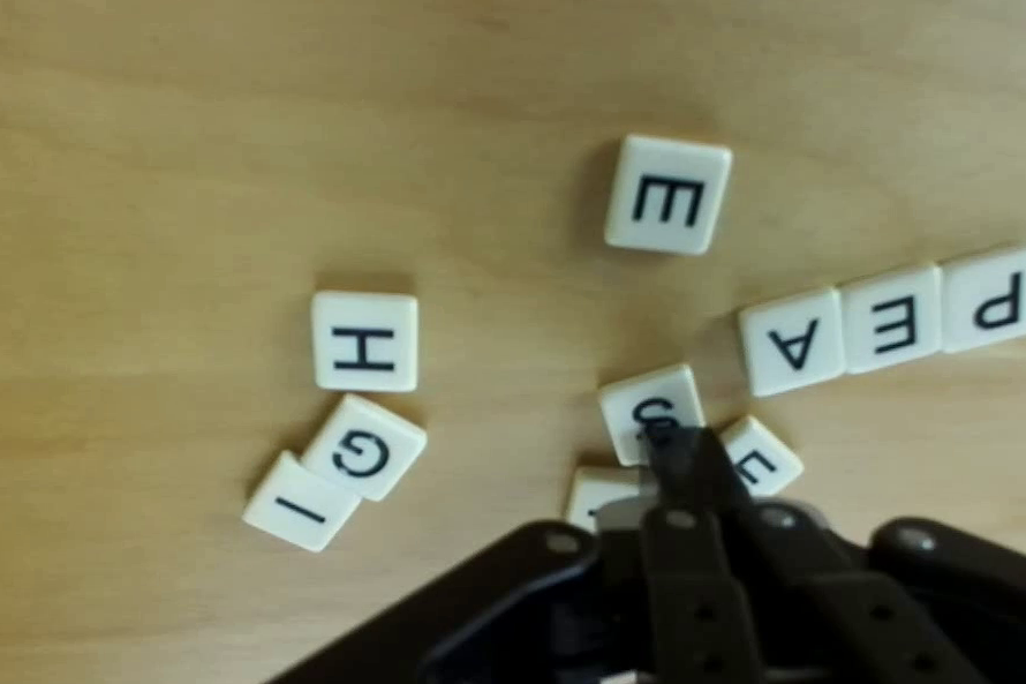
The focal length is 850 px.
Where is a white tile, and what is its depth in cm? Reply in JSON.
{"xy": [673, 170], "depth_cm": 14.2}
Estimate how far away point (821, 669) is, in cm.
9.9
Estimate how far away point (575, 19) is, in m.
0.132
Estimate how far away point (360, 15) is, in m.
0.130
